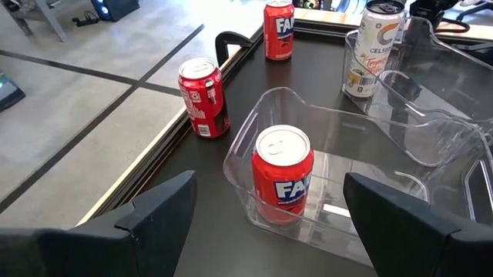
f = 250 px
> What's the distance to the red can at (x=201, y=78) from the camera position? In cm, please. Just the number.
35
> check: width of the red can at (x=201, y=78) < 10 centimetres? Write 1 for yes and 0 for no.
1
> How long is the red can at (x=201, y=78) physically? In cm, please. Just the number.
13
